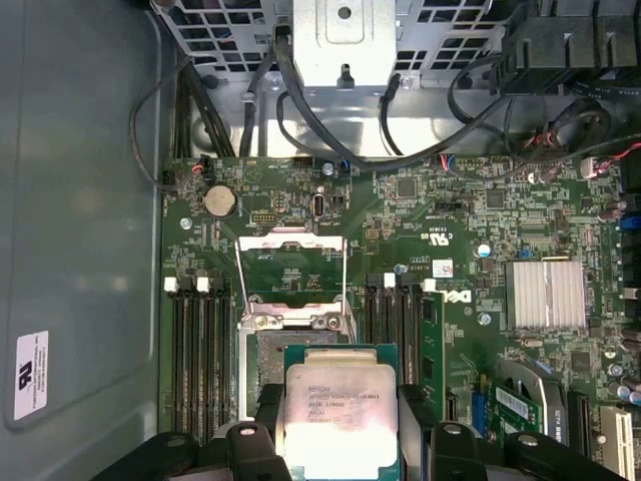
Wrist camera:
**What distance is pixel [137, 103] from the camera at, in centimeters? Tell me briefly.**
Measured from the camera, pixel [137, 103] is 23.4 cm away.

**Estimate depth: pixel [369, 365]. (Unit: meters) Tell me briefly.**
From the viewpoint of this photo, pixel [369, 365] is 0.157 m away.

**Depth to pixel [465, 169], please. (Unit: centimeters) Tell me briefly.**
Seen from the camera, pixel [465, 169] lies at a depth of 26.2 cm.

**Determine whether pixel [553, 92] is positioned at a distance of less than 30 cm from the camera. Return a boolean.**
true

